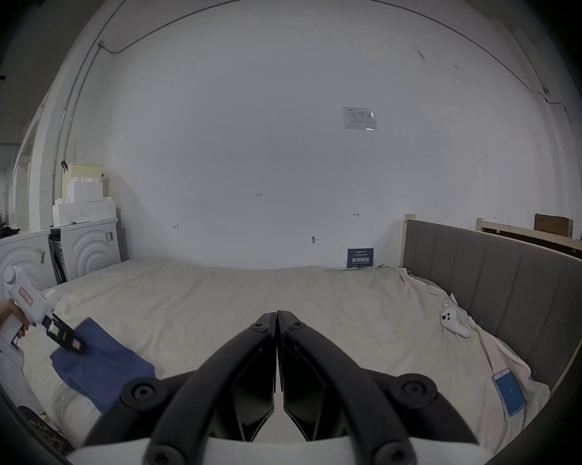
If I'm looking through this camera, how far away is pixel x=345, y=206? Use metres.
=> 1.154 metres.
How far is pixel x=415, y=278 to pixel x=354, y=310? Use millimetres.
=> 437 millimetres.
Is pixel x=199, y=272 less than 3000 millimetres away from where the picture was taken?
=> Yes.
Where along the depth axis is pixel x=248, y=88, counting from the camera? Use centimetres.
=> 105.3 centimetres.
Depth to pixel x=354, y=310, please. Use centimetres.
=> 63.8 centimetres.
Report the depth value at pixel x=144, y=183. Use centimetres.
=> 119.2 centimetres.
